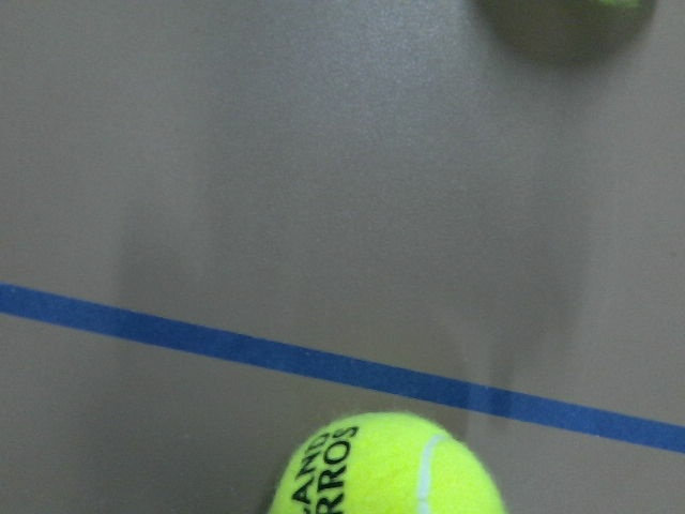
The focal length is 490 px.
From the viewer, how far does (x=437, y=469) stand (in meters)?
0.126

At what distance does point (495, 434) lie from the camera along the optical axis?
0.591 ft

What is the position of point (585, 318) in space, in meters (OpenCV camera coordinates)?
(0.089, 0.023, 0.181)

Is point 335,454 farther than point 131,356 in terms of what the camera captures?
No

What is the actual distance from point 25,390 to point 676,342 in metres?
0.233

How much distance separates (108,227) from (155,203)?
0.017 metres

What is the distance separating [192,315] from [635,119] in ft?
0.564

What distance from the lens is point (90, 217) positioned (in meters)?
0.164

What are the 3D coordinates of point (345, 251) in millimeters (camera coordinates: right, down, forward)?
(1, -1, 172)

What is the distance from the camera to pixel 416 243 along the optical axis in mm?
174

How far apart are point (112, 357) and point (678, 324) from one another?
204mm

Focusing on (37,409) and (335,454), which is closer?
(335,454)

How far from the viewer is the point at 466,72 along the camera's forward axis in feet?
0.564

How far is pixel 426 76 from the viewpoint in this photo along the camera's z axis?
171 mm

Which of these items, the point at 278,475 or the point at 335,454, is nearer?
the point at 335,454

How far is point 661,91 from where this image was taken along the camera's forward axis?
178 mm

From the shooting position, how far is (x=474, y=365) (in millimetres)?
178

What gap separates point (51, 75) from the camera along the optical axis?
161 millimetres

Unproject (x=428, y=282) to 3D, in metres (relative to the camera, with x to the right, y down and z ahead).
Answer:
(0.030, 0.010, 0.175)

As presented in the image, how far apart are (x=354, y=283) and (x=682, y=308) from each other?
0.405 ft
